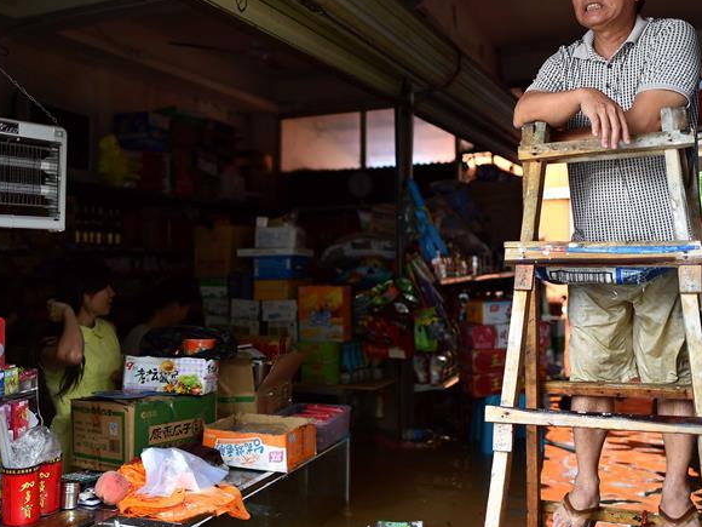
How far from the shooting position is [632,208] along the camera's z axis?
7.40 feet

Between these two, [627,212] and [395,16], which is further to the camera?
[395,16]

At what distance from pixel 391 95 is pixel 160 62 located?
329 cm

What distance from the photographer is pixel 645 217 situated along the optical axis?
2.24 m

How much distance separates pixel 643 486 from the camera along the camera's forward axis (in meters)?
4.10

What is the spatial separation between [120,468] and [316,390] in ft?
8.26

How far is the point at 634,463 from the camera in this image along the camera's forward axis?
4.59 m

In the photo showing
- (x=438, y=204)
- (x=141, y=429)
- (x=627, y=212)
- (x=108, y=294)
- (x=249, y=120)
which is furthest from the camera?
(x=249, y=120)

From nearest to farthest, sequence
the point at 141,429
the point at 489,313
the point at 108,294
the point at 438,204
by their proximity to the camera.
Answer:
the point at 141,429, the point at 108,294, the point at 489,313, the point at 438,204

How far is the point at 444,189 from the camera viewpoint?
688 centimetres

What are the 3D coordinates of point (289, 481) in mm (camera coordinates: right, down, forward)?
(-271, 965, 3377)

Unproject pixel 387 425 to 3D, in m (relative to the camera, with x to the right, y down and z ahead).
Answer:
(0.26, 1.15, 5.41)

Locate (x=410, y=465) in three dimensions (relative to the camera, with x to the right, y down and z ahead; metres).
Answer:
(0.37, 1.24, 4.68)

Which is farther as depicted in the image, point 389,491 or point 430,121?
point 430,121

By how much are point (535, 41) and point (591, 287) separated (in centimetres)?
681

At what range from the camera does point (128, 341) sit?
443 centimetres

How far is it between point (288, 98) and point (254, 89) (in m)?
0.56

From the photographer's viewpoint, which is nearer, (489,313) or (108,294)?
(108,294)

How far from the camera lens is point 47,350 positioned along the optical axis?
11.9 ft

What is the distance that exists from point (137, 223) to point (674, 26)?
19.1ft

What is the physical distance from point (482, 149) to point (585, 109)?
19.6ft

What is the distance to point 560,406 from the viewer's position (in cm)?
526

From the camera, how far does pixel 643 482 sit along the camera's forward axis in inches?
164
